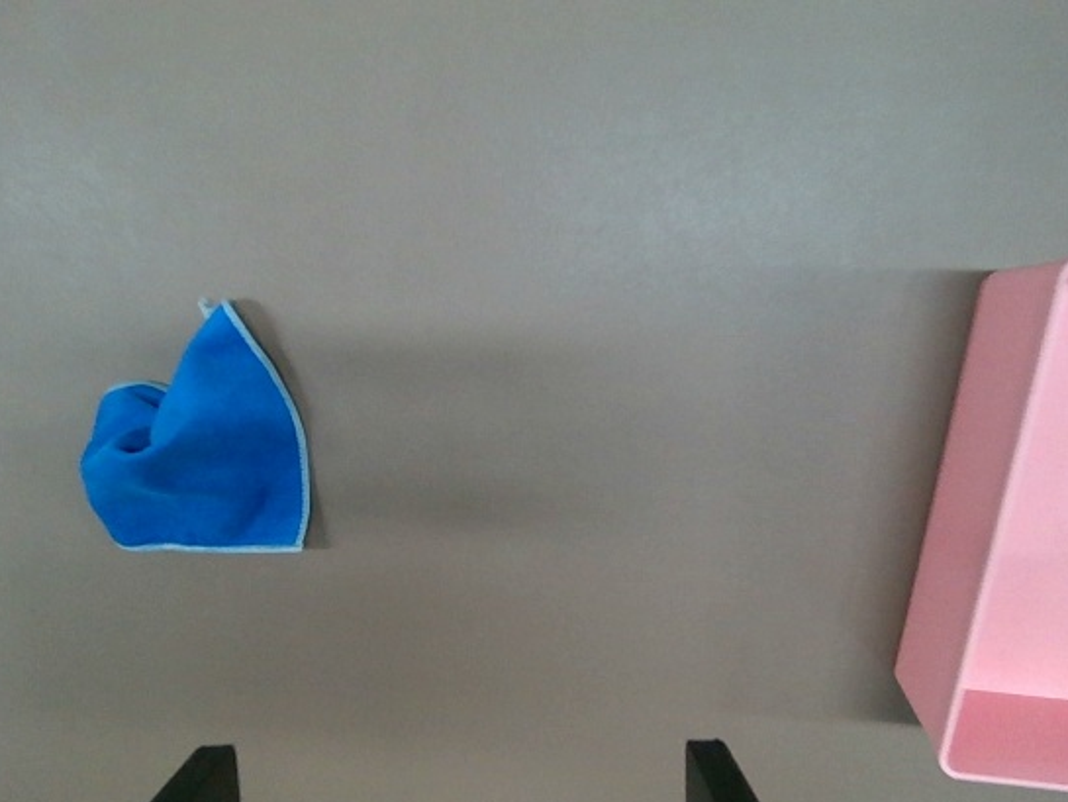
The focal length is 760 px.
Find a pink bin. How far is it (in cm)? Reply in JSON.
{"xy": [1018, 655], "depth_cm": 56.0}
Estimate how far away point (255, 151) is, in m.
0.52
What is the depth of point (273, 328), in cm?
54.8
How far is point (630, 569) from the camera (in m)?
0.57
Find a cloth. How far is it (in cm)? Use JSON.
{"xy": [194, 461], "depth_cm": 52.9}
